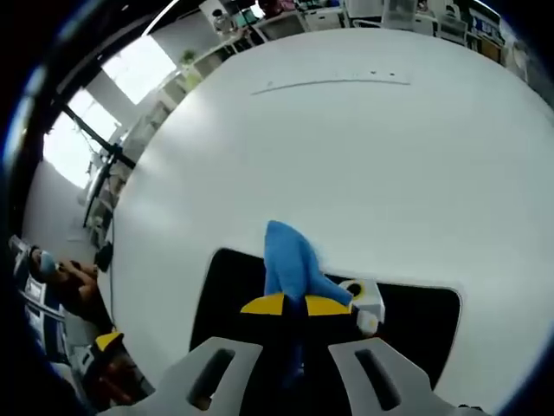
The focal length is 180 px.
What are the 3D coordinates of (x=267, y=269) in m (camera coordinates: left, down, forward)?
(0.014, 0.040, 0.126)

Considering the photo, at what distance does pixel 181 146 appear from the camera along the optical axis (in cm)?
33.2

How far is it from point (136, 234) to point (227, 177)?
244 mm

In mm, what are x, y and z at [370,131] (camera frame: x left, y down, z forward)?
(-95, -92, 177)

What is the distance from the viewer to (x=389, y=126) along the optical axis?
0.171m

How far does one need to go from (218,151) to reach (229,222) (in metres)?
0.134

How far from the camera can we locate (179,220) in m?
0.227

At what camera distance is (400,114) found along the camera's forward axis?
0.567 ft

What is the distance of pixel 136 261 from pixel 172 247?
126 mm

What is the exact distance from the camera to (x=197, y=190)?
23.8cm

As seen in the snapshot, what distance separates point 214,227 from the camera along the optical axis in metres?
0.197

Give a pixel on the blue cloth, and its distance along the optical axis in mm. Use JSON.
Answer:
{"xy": [290, 260], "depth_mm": 118}

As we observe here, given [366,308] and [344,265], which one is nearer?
[366,308]

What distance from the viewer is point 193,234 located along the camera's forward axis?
8.08 inches

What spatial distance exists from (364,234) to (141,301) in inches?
12.90

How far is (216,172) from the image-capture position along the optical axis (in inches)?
9.32

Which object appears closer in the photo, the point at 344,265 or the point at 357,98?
the point at 344,265

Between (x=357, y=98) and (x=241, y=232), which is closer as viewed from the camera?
(x=241, y=232)

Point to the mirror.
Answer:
[415, 316]
